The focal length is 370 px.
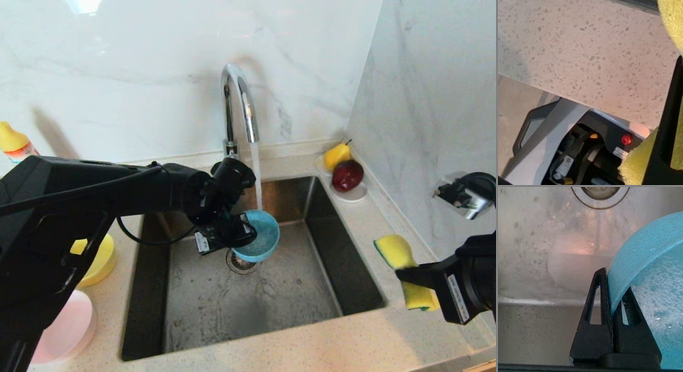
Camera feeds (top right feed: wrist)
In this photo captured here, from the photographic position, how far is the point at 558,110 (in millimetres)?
1130

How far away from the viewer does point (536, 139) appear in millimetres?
1163

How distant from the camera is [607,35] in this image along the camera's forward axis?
33.6cm

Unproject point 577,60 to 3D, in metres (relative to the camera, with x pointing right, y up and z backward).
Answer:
(-0.011, 0.030, -0.351)

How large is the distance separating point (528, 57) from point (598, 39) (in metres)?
0.07

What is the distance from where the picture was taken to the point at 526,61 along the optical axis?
0.37 metres

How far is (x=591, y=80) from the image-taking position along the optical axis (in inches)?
13.70

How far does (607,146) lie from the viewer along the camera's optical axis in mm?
1088

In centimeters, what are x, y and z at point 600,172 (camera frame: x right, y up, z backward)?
(3.2, -23.7, -110.9)

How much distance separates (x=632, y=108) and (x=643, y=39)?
2.51 inches

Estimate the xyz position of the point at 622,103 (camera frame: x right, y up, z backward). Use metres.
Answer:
(0.030, -0.010, -0.338)

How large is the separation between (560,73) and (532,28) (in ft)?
0.17

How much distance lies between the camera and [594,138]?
111.2cm

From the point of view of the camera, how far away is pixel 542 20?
0.36 metres

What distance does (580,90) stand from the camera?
35.4cm
